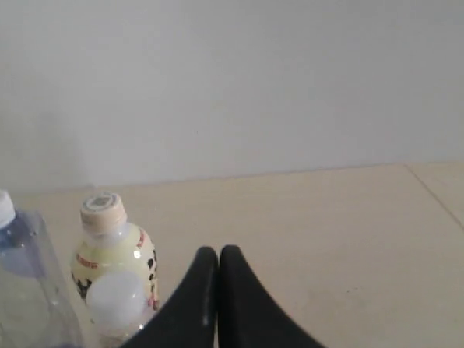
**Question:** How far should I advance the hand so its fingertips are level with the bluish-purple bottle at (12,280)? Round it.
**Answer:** 5 in

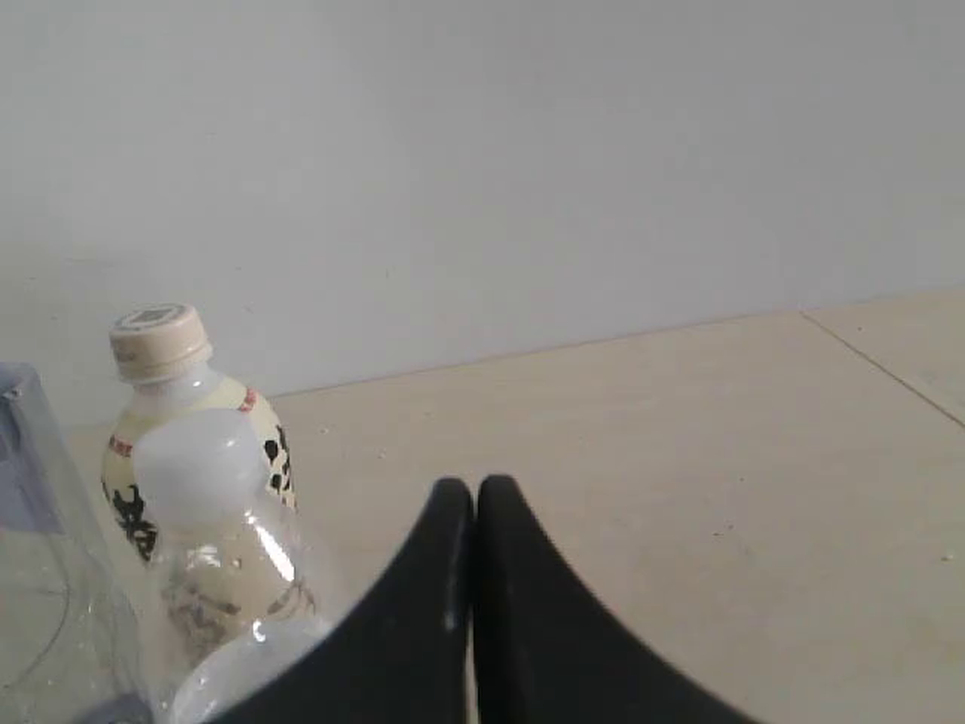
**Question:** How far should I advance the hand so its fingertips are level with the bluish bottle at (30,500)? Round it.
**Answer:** 5 in

